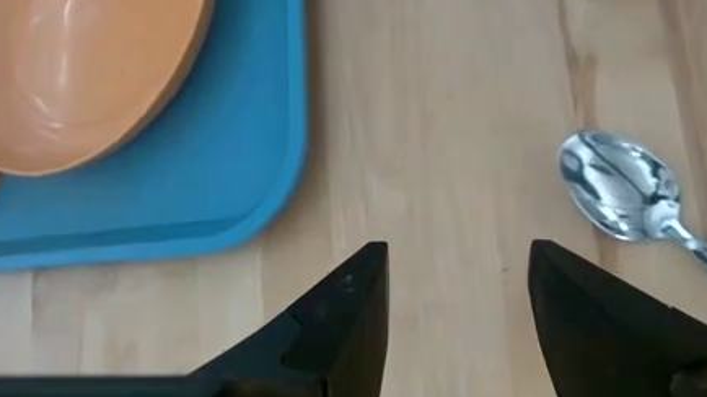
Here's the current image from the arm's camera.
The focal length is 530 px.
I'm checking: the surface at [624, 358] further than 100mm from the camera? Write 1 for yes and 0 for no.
0
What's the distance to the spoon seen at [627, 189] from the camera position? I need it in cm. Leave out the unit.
22.4
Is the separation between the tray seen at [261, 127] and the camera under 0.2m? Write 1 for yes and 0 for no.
0
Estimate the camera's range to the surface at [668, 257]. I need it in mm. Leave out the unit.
229
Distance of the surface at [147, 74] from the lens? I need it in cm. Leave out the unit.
36.9
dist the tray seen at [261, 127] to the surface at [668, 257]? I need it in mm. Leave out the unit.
235
